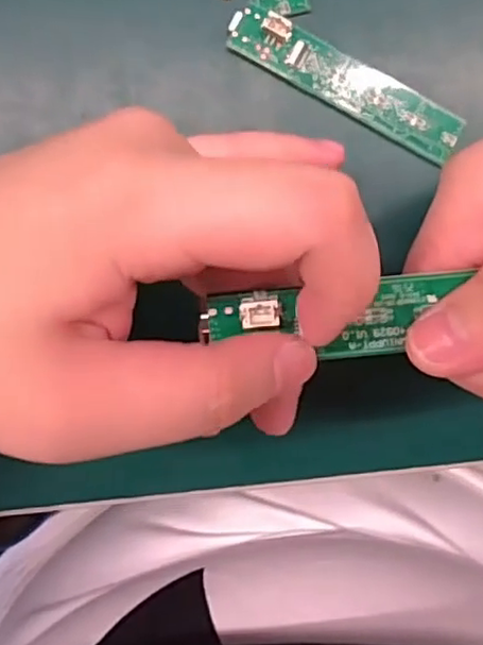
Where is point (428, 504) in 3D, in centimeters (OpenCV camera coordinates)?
(8.8, 8.4, 32.4)

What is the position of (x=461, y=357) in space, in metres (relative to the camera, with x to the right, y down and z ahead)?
(0.047, 0.007, 0.144)

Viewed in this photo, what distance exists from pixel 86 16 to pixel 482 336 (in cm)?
17.1

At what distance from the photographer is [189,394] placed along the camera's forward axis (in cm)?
13.3

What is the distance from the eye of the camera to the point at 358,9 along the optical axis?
21.4 cm

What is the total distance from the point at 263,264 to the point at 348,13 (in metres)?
0.134

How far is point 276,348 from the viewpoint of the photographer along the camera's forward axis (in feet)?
0.479

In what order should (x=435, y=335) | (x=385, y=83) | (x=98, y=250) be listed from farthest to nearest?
(x=385, y=83) > (x=435, y=335) > (x=98, y=250)

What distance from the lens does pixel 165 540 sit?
324 mm

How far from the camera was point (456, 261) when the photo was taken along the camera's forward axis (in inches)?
5.93

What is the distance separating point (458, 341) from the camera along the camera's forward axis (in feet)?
0.471

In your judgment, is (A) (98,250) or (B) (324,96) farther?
(B) (324,96)

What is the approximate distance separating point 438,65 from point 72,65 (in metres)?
0.125

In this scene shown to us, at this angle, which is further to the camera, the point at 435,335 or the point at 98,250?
the point at 435,335

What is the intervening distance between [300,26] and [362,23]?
0.021 metres

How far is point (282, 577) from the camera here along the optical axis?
278mm

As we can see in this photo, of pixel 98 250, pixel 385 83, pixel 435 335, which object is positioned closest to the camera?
pixel 98 250

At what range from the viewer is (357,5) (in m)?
0.214

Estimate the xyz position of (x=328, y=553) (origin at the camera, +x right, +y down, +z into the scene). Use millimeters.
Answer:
(37, 95, 294)

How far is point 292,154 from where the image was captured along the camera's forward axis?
0.184 m

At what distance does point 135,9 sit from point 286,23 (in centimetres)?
5.3

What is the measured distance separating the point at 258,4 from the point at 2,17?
8.8 centimetres
